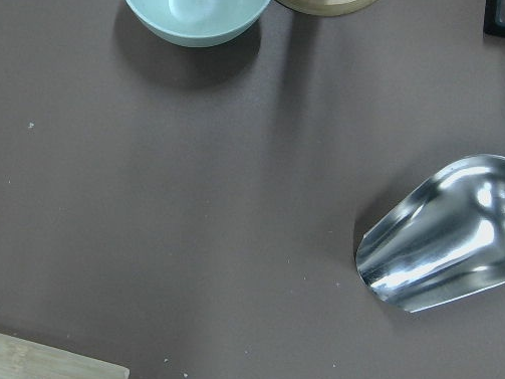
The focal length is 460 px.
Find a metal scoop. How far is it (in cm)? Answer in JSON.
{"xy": [444, 246], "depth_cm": 36.2}
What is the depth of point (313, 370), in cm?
36.3
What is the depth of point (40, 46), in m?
0.425
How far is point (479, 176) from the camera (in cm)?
36.5
